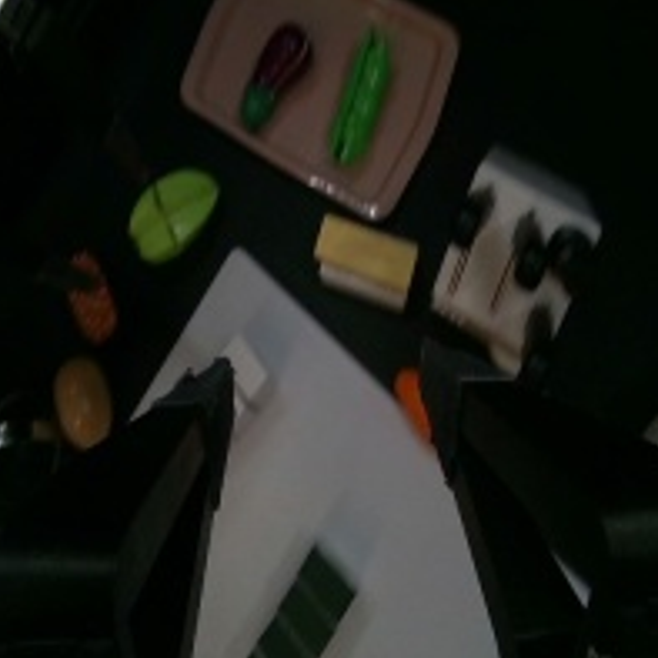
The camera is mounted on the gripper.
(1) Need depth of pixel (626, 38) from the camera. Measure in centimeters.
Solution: I'd say 44.5 centimeters.
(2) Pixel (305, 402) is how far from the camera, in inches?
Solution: 16.8 inches from the camera.
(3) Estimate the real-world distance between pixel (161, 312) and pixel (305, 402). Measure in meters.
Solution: 0.144 meters
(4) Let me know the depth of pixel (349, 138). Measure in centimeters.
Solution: The camera is 43.2 centimeters from pixel (349, 138).
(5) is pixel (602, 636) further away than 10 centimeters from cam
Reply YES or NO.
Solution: NO
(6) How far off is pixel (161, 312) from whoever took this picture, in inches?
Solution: Roughly 18.1 inches.
